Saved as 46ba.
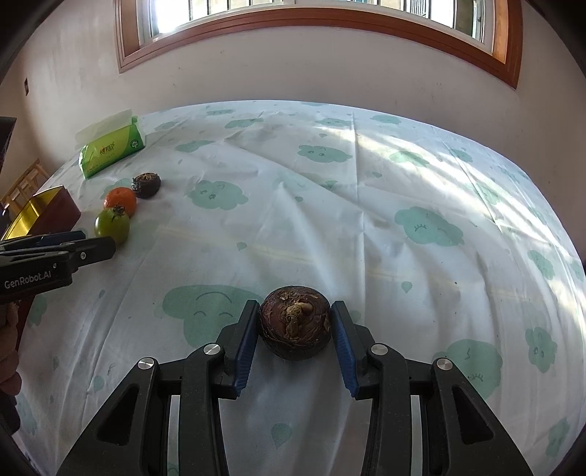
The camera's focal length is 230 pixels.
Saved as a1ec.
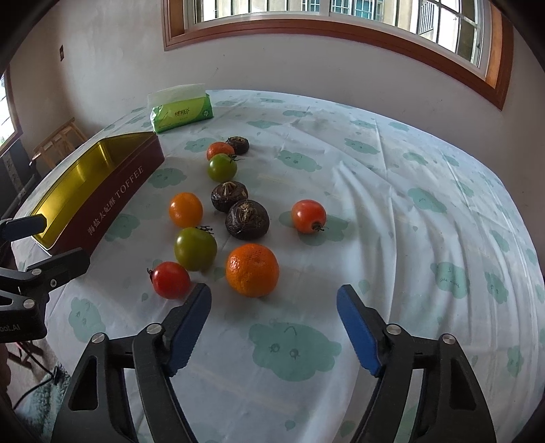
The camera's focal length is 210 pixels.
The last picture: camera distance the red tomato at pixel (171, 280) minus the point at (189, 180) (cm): -11
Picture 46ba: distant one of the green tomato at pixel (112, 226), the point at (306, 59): point at (306, 59)
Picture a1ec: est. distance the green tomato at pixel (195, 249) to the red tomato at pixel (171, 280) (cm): 3
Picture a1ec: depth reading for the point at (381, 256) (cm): 18
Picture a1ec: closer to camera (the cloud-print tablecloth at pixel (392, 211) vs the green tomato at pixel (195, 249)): green tomato
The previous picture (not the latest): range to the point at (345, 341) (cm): 8
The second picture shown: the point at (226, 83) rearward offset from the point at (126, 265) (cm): 58
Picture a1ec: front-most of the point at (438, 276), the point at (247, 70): point at (438, 276)
